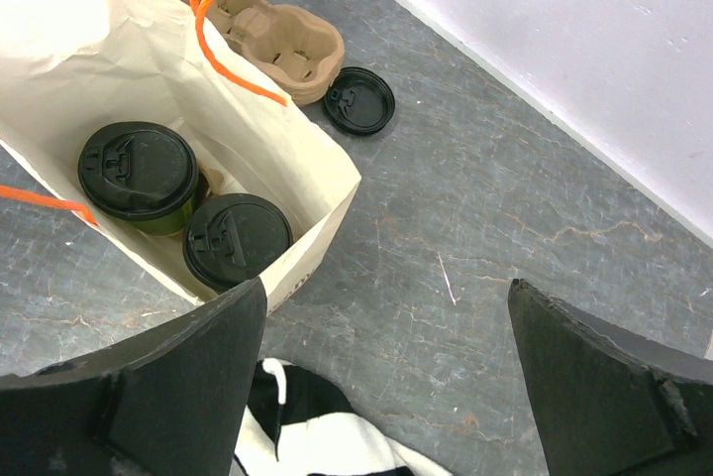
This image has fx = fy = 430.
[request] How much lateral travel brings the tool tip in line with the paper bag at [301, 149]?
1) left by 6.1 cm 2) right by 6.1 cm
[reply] 1) left by 6.1 cm
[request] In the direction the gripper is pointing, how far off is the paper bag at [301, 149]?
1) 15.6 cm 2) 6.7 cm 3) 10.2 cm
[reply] 1) 15.6 cm
